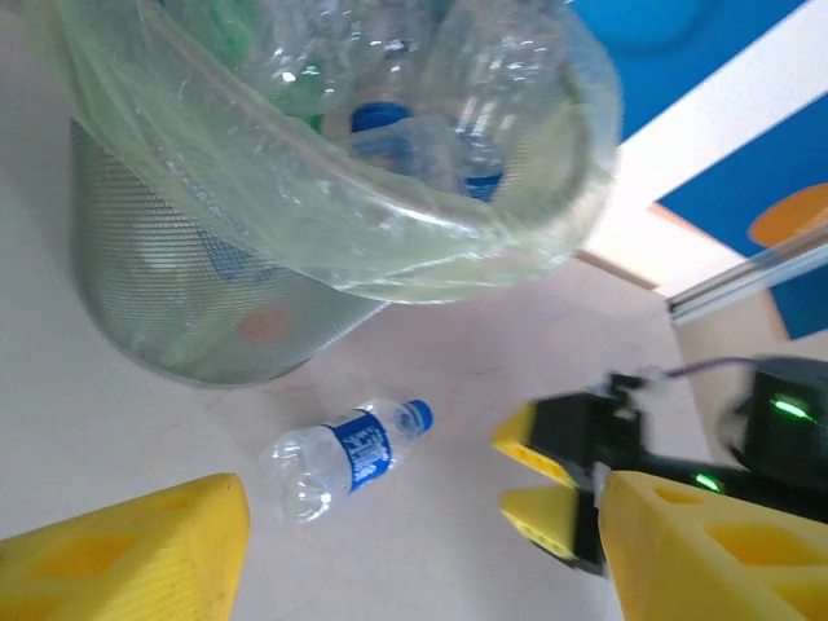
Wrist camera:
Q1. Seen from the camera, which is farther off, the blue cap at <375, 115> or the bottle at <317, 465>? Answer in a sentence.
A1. I think the bottle.

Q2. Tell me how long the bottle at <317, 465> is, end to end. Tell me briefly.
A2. close to 144 mm

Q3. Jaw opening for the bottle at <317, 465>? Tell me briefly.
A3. About 50 mm across.

